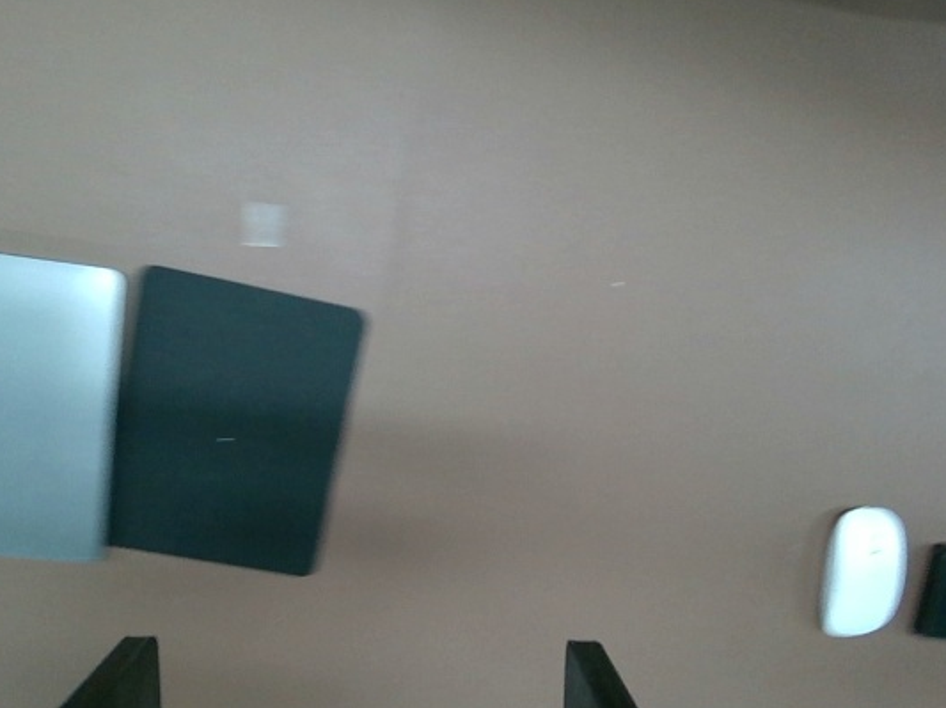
Q1. Does the white mouse measure under 1 inch across? Answer yes or no.
A1. no

Q2. Does the white mouse have to shift right or left so it's in the horizontal middle of the photo?
A2. left

